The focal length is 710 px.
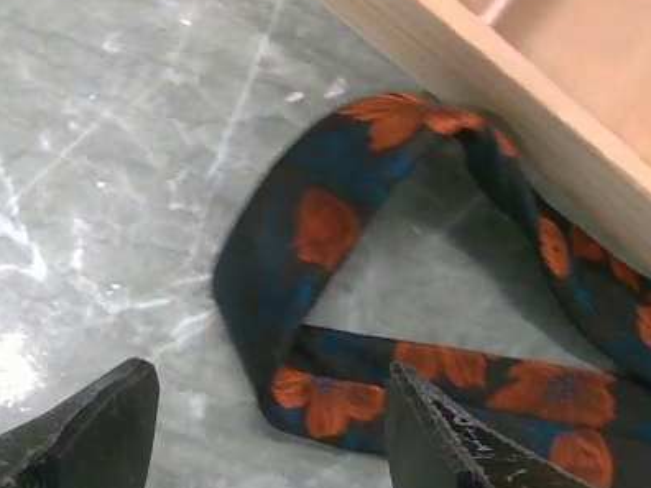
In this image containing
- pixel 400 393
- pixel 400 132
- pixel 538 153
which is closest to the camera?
pixel 400 393

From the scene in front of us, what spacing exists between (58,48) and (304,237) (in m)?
0.09

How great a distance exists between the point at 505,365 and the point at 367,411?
0.158 ft

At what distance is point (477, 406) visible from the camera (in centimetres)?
22.7

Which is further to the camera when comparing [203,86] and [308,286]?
[203,86]

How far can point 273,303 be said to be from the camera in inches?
7.86

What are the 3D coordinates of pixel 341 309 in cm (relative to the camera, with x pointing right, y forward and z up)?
(0.5, 22.4, -2.1)

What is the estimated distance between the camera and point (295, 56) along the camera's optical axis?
0.22 metres

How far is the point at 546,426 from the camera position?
22.9 cm

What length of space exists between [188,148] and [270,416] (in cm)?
8.5

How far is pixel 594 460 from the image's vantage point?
0.23 metres

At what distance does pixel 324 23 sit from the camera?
0.22m

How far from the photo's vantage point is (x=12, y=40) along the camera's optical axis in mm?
205

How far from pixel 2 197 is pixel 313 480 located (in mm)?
130

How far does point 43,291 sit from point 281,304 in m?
0.07

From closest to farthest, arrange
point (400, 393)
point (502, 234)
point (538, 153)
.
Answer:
point (400, 393) < point (538, 153) < point (502, 234)

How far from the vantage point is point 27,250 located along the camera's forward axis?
208 mm

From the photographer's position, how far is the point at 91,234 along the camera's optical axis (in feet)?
0.69

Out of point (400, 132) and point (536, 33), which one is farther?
point (536, 33)

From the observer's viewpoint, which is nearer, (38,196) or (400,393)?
(400,393)

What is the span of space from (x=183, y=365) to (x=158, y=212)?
0.05 m

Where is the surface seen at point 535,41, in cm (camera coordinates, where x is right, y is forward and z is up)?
(6.4, 22.6, 6.2)

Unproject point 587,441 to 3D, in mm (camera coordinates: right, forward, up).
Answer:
(85, 231, -65)
